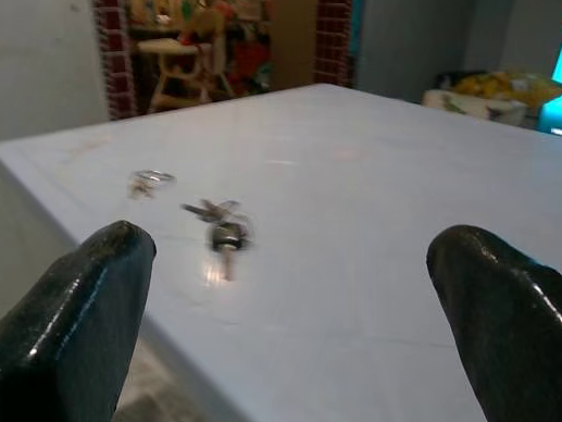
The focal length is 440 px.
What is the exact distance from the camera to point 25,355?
56mm

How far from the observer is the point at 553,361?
0.216 feet

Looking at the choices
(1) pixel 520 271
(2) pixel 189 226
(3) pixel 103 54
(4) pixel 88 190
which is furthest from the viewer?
(3) pixel 103 54

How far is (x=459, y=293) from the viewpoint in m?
0.093

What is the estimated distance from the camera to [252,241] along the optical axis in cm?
40.2

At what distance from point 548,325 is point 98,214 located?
44.5 cm

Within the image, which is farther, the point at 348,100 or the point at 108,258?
the point at 348,100

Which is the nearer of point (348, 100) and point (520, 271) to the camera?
point (520, 271)

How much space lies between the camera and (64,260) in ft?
0.249

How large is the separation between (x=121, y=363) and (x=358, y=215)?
0.391m

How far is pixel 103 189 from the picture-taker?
0.507 m

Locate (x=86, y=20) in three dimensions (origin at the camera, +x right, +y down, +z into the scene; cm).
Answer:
(-47.5, -46.4, 107.0)

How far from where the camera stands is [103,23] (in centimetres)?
106.4

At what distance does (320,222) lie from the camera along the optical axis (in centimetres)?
44.1

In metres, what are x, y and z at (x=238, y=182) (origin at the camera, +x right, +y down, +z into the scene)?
(-0.051, -0.034, 0.530)

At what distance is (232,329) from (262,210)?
0.598ft

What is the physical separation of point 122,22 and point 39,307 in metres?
1.193

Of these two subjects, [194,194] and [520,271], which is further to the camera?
[194,194]

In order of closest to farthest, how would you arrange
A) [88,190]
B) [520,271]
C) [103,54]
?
[520,271]
[88,190]
[103,54]

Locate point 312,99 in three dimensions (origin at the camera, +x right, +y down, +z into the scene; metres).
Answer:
(0.067, -0.242, 0.976)

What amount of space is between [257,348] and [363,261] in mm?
136

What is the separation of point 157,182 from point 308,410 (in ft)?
1.185

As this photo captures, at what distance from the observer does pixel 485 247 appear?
88 millimetres
